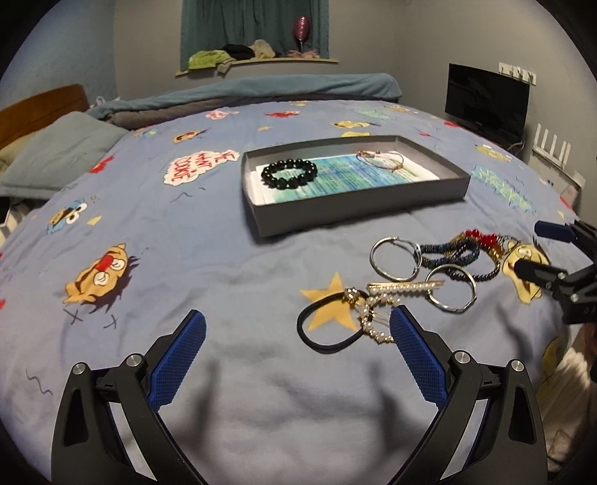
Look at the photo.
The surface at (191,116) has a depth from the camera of 838 mm.
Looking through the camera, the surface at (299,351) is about 140 mm away.
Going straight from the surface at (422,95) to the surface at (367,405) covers 2408 mm.
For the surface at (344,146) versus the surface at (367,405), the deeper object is the surface at (344,146).
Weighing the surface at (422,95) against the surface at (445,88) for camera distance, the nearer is the surface at (445,88).
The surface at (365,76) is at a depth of 1041 mm.
